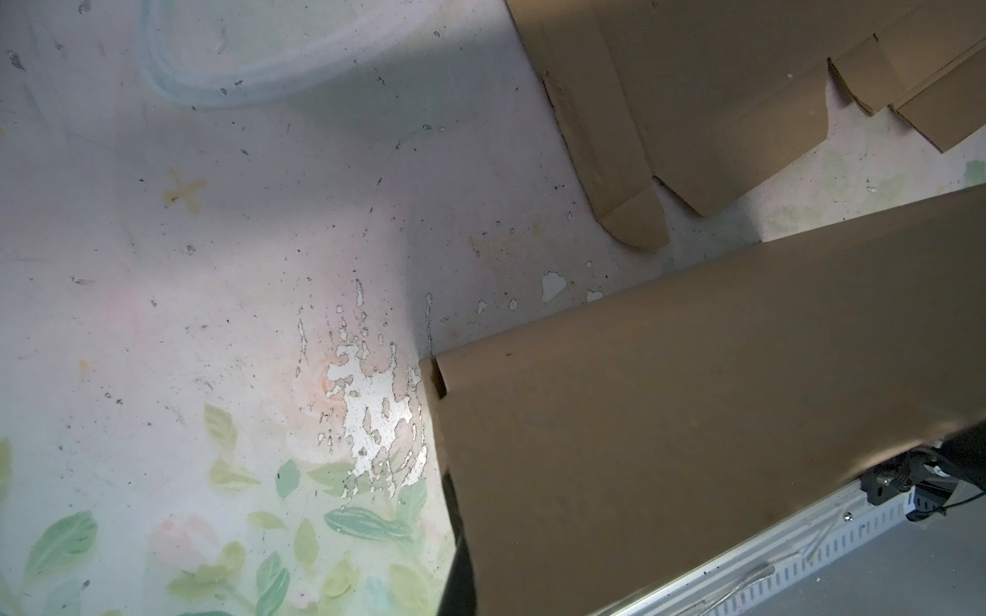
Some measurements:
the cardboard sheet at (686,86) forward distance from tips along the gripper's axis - 22.6 cm
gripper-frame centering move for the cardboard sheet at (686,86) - right 14.9 cm / up 12.5 cm
